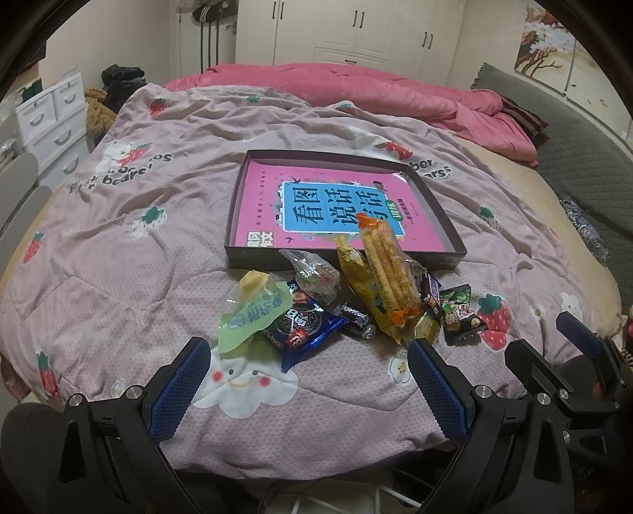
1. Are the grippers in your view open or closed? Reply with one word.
Open
2. What's the range from the camera to the blue title panel seen at (340, 206)?
13.4 inches
3. If I'm looking through this camera, how far away is the pale green plastic wrapper seen at (253, 316)?
8.0 inches
4. How far do you reckon the blue title panel seen at (340, 206) is from the pale green plastic wrapper seen at (253, 316)?
8.3 inches
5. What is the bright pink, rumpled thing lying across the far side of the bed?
A pink blanket or quilt
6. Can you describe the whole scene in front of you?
You are facing a bed with a pale, strawberry-patterned cover, on which a dark-rimmed tray with a pink and blue printed base sits behind a small pile of packaged snacks. Behind them are a bright pink blanket, a grey padded headboard and white cupboards. Two black gripper arms with blue textured pads reach in from the bottom of the view.
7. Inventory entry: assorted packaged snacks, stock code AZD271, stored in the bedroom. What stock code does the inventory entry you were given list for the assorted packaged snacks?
The stock code listed is AZD271.
8. Determine the distance from pixel (251, 322) to pixel (457, 301).
8.8 inches
